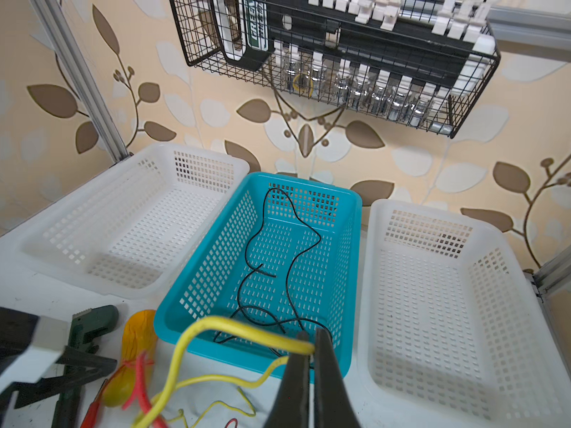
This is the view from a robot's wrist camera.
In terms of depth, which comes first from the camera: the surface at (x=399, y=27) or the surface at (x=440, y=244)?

the surface at (x=399, y=27)

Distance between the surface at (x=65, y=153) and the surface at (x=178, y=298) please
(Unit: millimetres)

598 mm

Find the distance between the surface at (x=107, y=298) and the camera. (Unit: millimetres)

471 mm

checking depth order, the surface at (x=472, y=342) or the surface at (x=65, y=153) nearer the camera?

the surface at (x=472, y=342)

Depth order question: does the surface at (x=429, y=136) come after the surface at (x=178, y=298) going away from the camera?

yes

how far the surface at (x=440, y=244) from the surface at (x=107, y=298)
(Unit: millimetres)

660 mm

